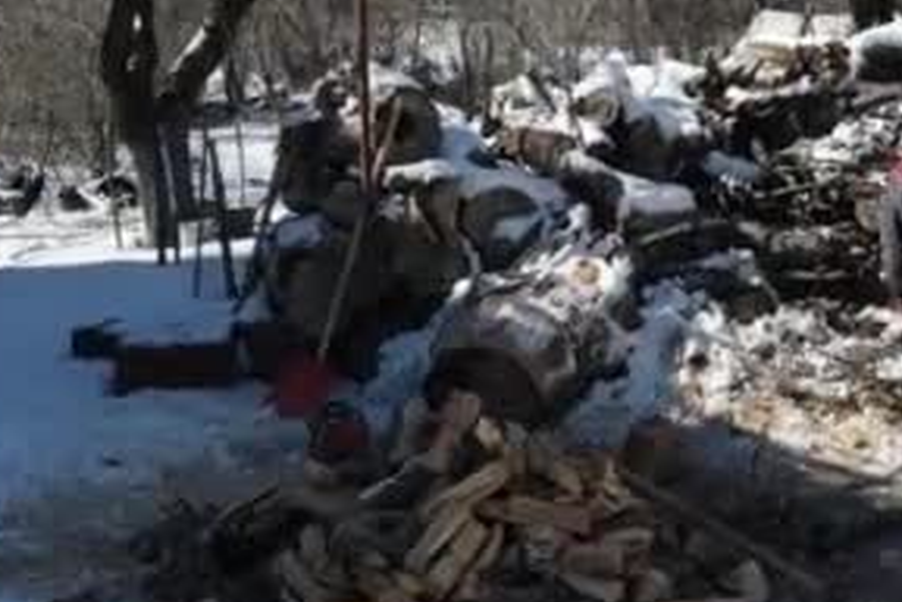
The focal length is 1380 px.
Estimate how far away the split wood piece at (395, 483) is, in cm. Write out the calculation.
Endpoints: (368, 507), (433, 468)
Real size ≈ 24.7 cm
Apparent size = √((433 - 368)² + (507 - 468)²) = 76 px
Depth = focal length · real size / apparent size = 1380 · 24.7 / 76 = 448.5 cm
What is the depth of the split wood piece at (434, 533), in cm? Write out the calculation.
Endpoints: (466, 504), (406, 568)
Real size ≈ 26.1 cm
Apparent size = √((466 - 406)² + (568 - 504)²) = 88 px
Depth = focal length · real size / apparent size = 1380 · 26.1 / 88 = 409.3 cm
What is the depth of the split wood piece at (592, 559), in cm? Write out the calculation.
Endpoints: (559, 560), (624, 559)
Real size ≈ 19.3 cm
Apparent size = √((624 - 559)² + (560 - 559)²) = 65 px
Depth = focal length · real size / apparent size = 1380 · 19.3 / 65 = 409.8 cm
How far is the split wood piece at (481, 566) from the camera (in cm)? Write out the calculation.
Endpoints: (504, 526), (457, 599)
Real size ≈ 25.5 cm
Apparent size = √((504 - 457)² + (599 - 526)²) = 87 px
Depth = focal length · real size / apparent size = 1380 · 25.5 / 87 = 404.5 cm
